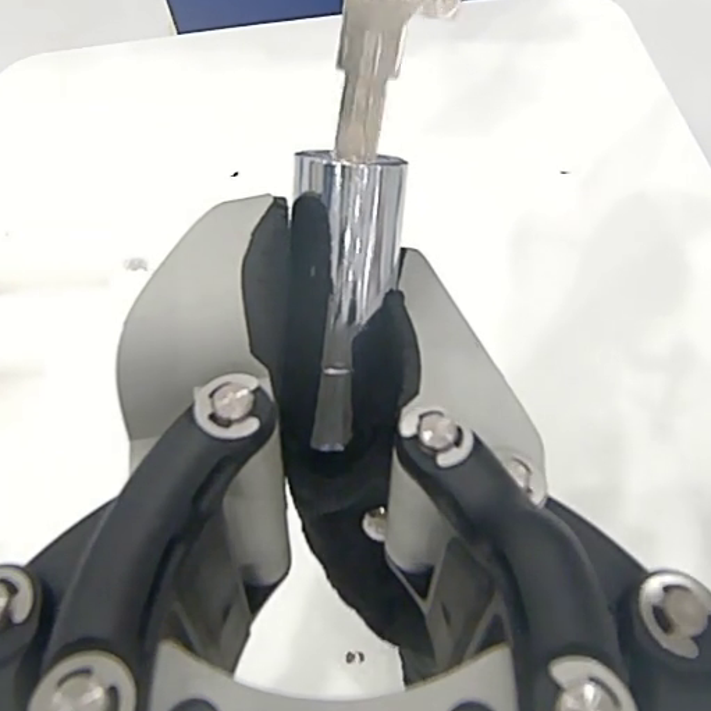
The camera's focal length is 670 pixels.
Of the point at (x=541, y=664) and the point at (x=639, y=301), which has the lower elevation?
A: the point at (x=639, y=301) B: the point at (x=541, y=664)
A
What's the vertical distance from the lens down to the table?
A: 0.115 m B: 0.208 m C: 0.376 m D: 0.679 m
C
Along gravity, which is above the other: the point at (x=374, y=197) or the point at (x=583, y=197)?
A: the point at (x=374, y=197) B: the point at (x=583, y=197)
A
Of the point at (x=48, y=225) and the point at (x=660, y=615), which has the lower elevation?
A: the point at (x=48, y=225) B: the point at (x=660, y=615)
A
